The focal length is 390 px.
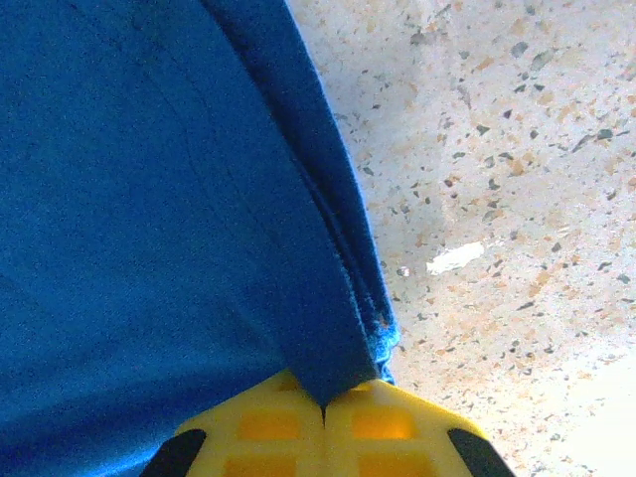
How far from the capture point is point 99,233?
8.9 cm

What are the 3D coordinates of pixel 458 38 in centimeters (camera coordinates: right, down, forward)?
(2.8, -4.1, 7.8)

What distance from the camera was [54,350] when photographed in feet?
0.34

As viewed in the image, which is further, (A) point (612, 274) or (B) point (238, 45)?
(A) point (612, 274)

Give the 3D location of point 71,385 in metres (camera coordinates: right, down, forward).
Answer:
(-0.069, 0.040, 0.107)

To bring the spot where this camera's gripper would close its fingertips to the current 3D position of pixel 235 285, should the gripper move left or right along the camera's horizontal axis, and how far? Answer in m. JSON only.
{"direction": "left", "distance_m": 0.021}

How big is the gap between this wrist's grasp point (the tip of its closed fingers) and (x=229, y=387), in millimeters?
25

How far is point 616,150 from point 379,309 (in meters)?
0.06

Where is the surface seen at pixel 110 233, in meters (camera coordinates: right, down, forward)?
(-0.048, -0.002, 0.089)

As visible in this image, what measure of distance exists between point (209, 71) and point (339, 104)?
28mm

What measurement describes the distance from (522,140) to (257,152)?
5.8cm

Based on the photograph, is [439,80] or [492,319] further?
[492,319]

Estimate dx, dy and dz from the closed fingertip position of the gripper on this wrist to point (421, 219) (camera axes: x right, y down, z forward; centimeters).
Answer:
(2.4, -4.0, 0.3)

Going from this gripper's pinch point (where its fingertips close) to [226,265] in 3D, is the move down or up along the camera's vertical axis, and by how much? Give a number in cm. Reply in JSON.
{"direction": "up", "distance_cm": 2.9}

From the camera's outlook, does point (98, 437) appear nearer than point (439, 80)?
No

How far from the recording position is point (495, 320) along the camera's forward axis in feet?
0.35

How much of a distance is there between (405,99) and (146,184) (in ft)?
0.19

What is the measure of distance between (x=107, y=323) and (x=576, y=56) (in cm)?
12.3

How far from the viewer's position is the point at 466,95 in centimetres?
8.3

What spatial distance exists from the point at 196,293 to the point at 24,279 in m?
0.04

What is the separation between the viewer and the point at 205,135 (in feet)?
0.25

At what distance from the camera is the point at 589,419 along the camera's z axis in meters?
0.12

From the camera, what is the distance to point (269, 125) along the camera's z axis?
0.07m

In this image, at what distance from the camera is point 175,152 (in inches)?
3.15

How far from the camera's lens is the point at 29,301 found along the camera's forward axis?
9.9 centimetres
